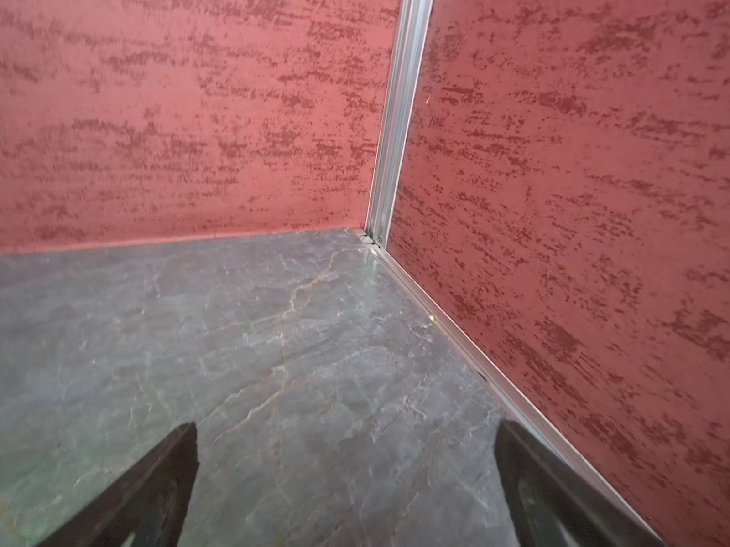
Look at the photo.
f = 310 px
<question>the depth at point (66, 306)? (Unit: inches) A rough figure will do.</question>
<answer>12 inches.</answer>
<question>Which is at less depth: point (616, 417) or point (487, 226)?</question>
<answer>Point (616, 417).</answer>
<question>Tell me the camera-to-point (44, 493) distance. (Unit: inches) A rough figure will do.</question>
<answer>7 inches.</answer>
